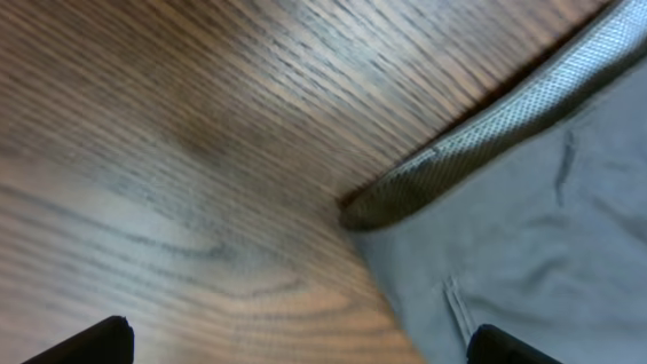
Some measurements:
To bring the tool in line with the grey fabric seen at (529,255), nudge it right.
The estimated depth of the grey fabric seen at (529,255) from the camera is 7 inches.
